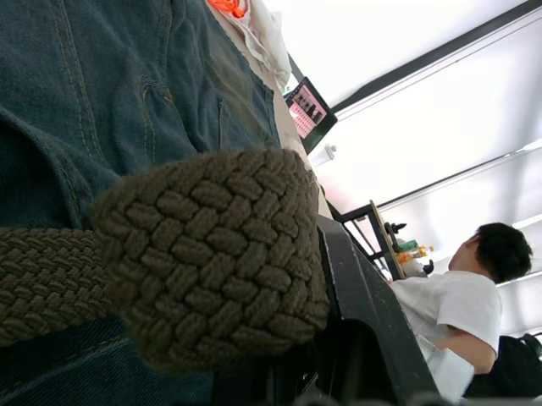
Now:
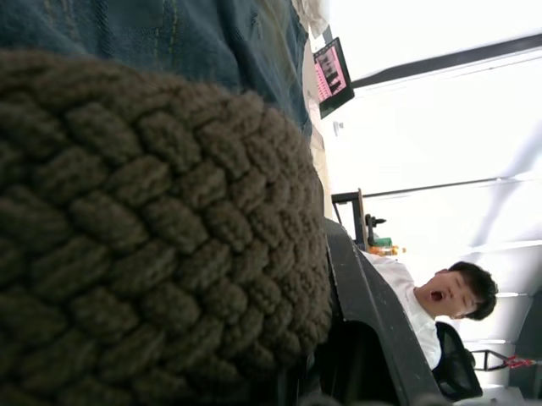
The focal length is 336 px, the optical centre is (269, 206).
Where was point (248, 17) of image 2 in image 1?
[215, 104]
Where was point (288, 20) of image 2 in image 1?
[252, 88]
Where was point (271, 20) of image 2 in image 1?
[235, 97]
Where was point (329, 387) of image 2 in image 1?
on the gripper
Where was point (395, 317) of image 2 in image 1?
on the gripper
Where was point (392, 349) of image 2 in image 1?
on the gripper
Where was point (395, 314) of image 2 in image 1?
on the gripper
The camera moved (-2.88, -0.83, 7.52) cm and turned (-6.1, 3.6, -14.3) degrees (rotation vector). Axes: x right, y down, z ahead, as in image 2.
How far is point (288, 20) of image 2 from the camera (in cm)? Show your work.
Match in image 1: (252, 88)
Lens distortion: small
With the camera's turn undone = (252, 88) rotated by (6.1, -3.6, 14.3) degrees = (265, 43)
Disparity in x = 265 - 288 = -23 px
Pixels from centre = 265 - 269 = -4 px
Depth = (focal length × move right - pixels from centre × move ahead) / disparity = (336 × (-2.88) - (-4) × 7.52) / (-23) = (-967.68 - (-30.08)) / (-23) = -937.6 / (-23) = 40.8 cm
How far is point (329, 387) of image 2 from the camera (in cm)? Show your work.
Match in image 1: it moves with the camera, so can't triangulate
Depth by eye ≈ 6.2 cm
